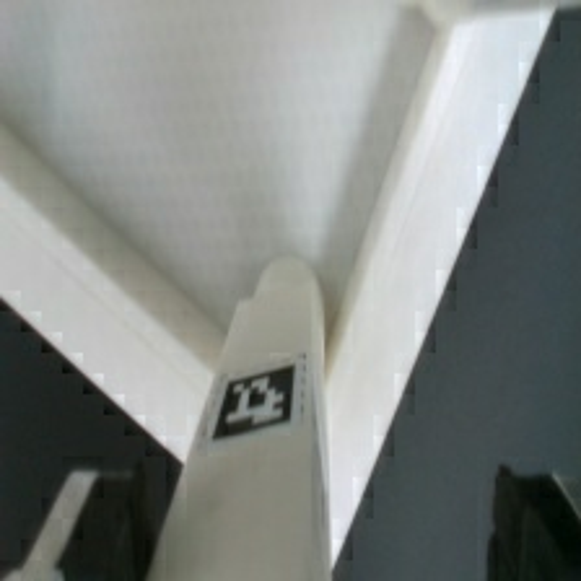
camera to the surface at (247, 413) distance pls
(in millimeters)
106 millimeters
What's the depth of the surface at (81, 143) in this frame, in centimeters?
18.2 centimeters
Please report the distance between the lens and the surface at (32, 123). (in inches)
7.2 inches
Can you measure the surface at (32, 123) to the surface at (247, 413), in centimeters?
14.2 centimeters
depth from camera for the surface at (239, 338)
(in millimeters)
119 millimeters
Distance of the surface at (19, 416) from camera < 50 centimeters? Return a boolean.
true
